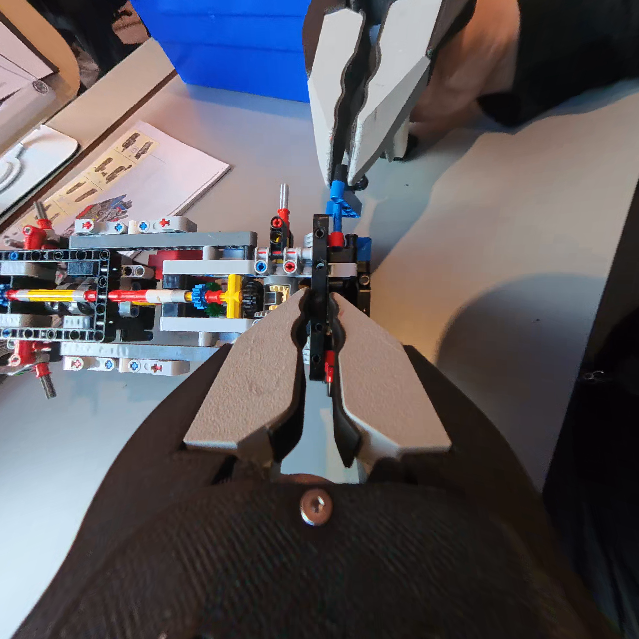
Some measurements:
**Question:** Distance of the table at pixel <449, 242> from the lens (m)? Number only.
**Answer:** 0.204

**Question:** Distance of the spot at pixel <635, 513> from the lens (m)? Number only.
**Answer:** 0.180

**Question:** Distance of the spot at pixel <139, 76> from the lens (m)? Number only.
**Answer:** 0.447

**Question:** Distance of the spot at pixel <334, 577> from the lens (m)? Number only.
**Answer:** 0.042

